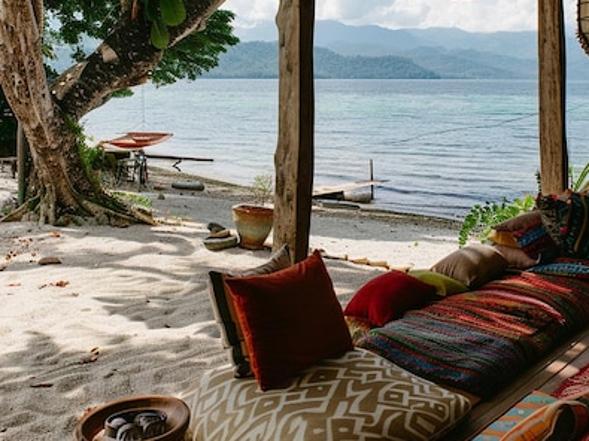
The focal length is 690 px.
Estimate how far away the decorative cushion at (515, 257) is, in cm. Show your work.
Edges: (496, 245), (529, 268)
Real size ≈ 24.8 cm
Size in the image = √((529 − 496)² + (268 − 245)²) = 40 px
Depth = focal length × real size ÷ size in the image = 690 × 24.8 ÷ 40 = 427.8 cm
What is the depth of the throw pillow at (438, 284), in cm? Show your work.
Edges: (408, 270), (460, 293)
Real size ≈ 30.6 cm
Size in the image = √((460 − 408)² + (293 − 270)²) = 57 px
Depth = focal length × real size ÷ size in the image = 690 × 30.6 ÷ 57 = 370.4 cm
